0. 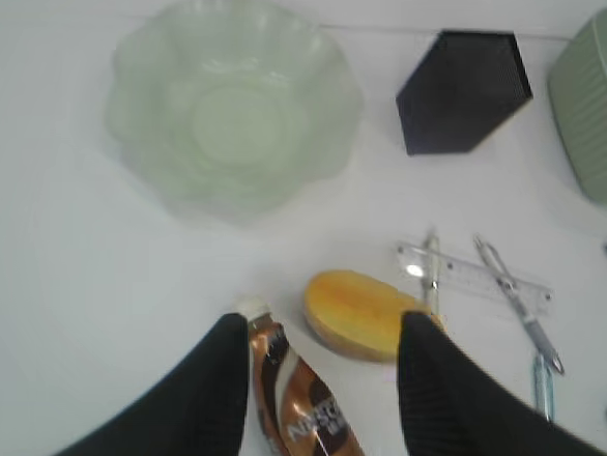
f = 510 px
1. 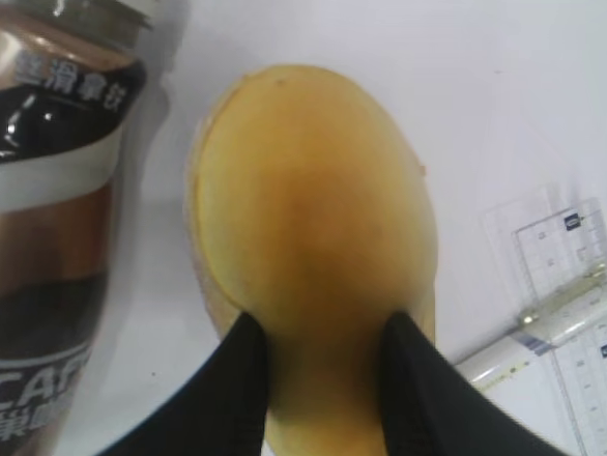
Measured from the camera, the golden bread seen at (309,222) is 100 millimetres away.
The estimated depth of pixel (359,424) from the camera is 112 millimetres.
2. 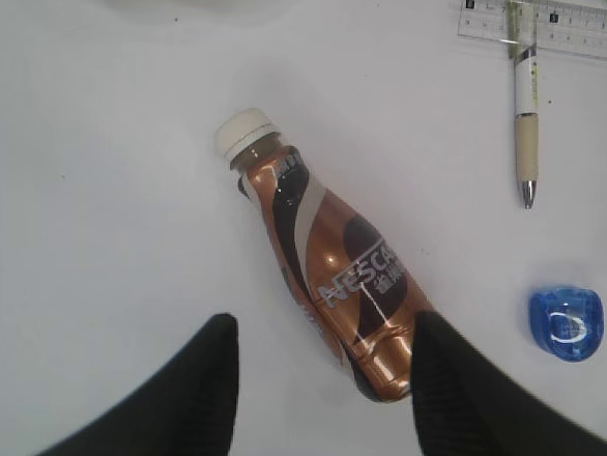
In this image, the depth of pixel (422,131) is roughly 299 millimetres.
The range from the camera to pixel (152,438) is 72 millimetres.
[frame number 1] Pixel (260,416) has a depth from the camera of 105 millimetres.
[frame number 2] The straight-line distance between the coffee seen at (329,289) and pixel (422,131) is 117 millimetres.
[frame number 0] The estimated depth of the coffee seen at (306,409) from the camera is 356 millimetres.
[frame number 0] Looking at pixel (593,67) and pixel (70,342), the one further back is pixel (593,67).
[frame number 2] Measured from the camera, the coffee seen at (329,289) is 248 millimetres away.
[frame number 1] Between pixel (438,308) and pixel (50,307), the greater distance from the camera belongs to pixel (438,308).
